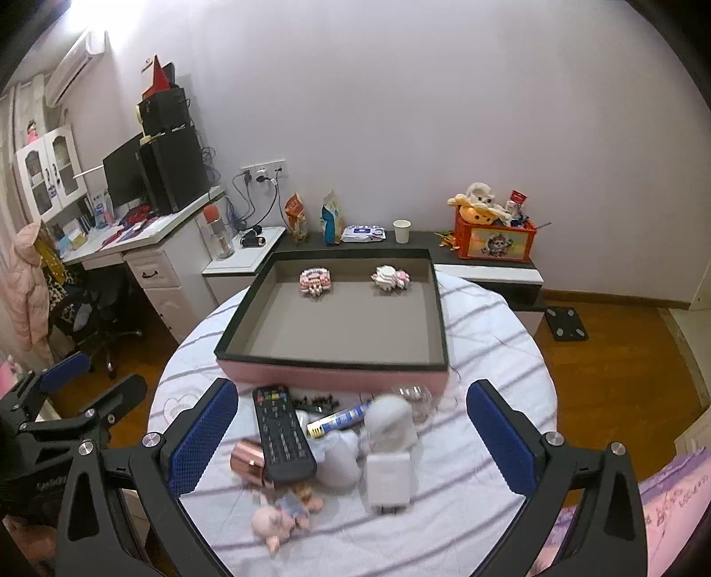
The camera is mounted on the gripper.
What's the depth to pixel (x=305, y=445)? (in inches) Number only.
9.0
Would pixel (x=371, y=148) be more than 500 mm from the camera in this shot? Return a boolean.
true
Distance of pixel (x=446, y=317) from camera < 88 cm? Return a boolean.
true
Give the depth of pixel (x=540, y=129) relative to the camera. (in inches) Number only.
31.1
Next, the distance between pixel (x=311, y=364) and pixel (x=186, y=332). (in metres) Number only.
1.228
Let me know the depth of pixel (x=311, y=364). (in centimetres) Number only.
28.9
